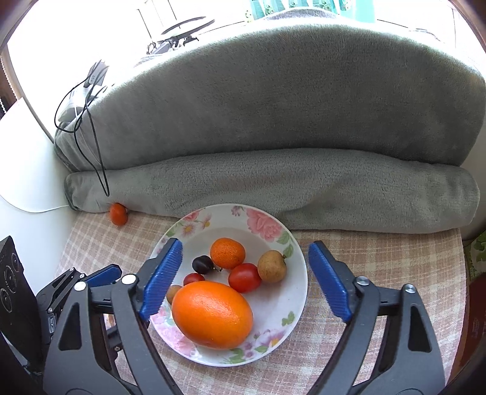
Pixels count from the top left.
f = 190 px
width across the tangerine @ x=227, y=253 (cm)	3.6
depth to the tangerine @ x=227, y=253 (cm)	17.7
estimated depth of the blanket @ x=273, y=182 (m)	0.194
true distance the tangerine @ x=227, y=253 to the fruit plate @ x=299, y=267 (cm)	7.0
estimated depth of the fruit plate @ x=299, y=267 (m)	0.155
